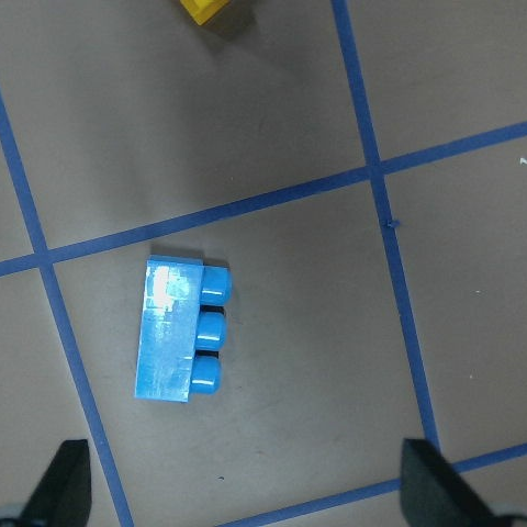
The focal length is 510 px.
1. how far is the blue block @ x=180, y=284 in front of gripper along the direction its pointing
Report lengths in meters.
0.175
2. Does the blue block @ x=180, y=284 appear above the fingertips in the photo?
yes
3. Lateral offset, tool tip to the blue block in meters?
0.033 to the left
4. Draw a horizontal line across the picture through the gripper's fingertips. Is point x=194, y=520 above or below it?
below
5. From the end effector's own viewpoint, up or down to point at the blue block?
up
